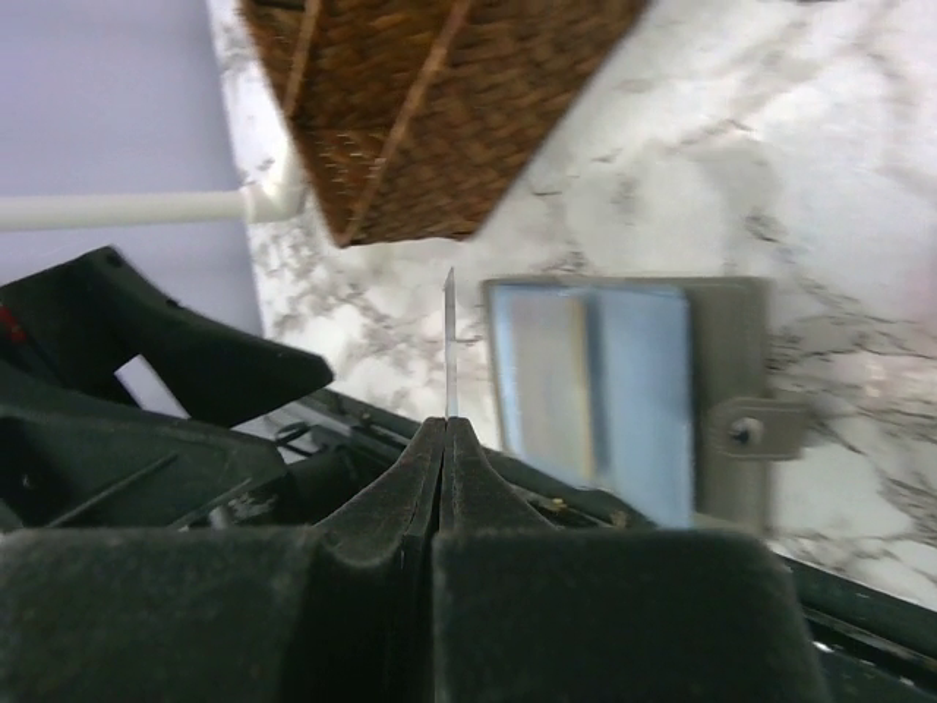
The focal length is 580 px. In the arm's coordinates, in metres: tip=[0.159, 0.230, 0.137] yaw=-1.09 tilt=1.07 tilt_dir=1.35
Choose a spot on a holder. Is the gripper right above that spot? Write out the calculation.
Holder: at (644, 384)
Going straight down, the gripper lands at: (680, 364)
Gap right in the picture ≈ -0.019 m
Gap up in the picture ≈ -0.013 m
Picture right, in the arm's axes = (cos(yaw), sin(yaw)) = (cos(-1.09), sin(-1.09)) = (0.462, -0.887)
Picture up, in the arm's axes = (-sin(yaw), cos(yaw)) = (0.887, 0.462)
Move = gap right × picture right + gap up × picture up = -0.019 × (0.462, -0.887) + (-0.013) × (0.887, 0.462) = (-0.020, 0.011) m
Goal = tip + move = (0.159, 0.230) + (-0.020, 0.011) = (0.139, 0.241) m
Distance to move = √((-0.020)² + 0.011²) = 0.023 m
Lined up (within 0.02 m)? 0.023 ≥ 0.02, so no
